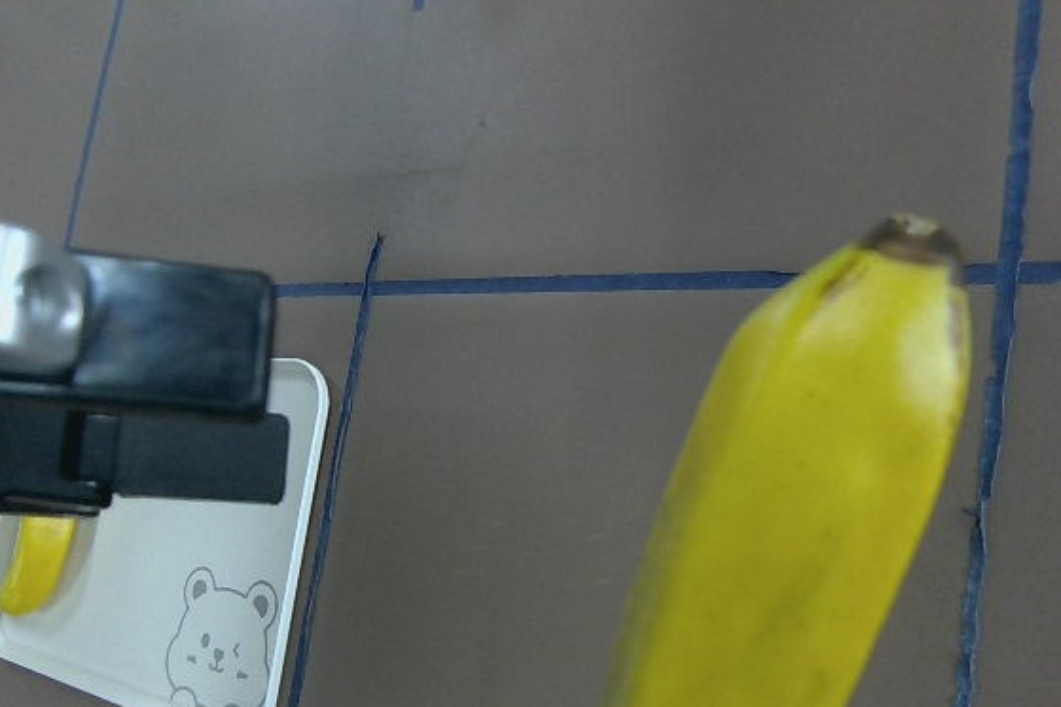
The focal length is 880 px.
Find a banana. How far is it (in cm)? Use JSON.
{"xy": [802, 488], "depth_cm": 10.2}
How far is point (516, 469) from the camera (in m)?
0.517
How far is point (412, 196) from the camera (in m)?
0.598
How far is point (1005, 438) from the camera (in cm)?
38.6
